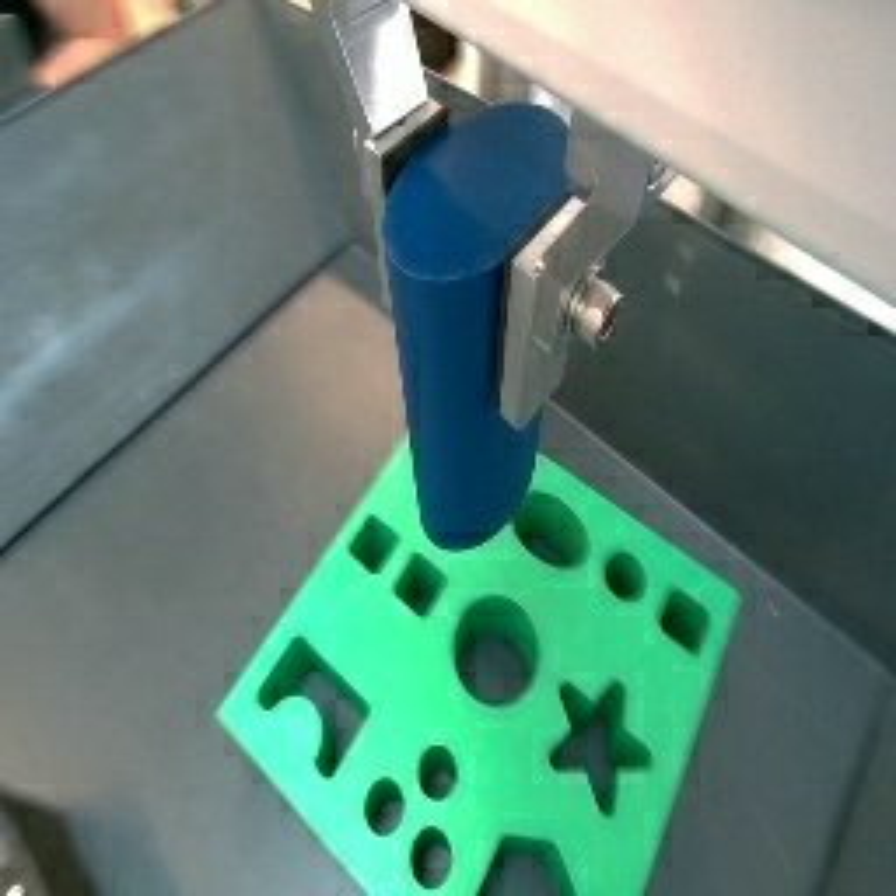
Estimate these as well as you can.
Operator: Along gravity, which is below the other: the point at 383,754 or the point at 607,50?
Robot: point at 383,754
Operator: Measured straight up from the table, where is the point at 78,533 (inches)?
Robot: 0.0
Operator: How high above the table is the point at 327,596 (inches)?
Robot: 2.0
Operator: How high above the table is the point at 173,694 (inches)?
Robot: 0.0
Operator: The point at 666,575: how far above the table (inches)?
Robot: 1.9
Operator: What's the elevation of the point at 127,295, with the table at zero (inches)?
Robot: 2.7
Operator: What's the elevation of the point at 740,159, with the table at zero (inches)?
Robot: 13.1
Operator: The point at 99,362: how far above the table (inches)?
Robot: 1.9
